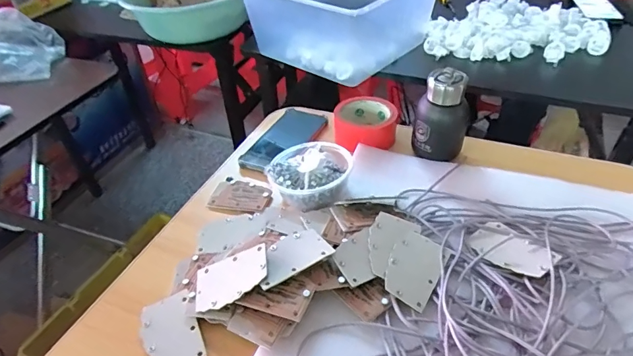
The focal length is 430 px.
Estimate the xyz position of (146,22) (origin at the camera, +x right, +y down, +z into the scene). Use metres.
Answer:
(-0.370, -0.339, 0.926)

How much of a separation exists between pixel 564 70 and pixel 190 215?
29.45 inches

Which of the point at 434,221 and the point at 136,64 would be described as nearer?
the point at 434,221

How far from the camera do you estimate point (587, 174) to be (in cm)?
58.9

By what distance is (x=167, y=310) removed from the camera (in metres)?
0.45

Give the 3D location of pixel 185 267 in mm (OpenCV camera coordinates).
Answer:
(-154, 105, 501)

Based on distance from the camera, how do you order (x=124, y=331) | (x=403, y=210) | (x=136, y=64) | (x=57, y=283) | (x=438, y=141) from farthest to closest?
1. (x=136, y=64)
2. (x=57, y=283)
3. (x=438, y=141)
4. (x=403, y=210)
5. (x=124, y=331)

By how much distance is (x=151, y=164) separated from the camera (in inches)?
70.04

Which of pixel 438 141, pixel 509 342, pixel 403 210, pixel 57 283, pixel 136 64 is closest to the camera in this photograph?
pixel 509 342

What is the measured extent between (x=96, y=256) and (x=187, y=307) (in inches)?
41.57

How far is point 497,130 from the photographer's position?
4.123ft

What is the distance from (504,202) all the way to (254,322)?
1.114ft

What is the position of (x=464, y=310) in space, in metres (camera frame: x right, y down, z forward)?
(0.148, 0.132, 0.425)

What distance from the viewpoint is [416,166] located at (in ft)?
1.97

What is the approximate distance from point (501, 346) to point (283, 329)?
0.20 meters

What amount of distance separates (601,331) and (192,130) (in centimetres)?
172.4

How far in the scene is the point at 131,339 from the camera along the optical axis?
1.545 feet

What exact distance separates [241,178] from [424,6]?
1.707 feet

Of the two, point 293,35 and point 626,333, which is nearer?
point 626,333

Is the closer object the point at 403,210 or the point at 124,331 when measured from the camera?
the point at 124,331

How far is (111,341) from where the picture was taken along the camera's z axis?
0.46 meters

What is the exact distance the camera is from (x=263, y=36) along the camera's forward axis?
85.5cm

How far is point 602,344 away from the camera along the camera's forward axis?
0.39 meters
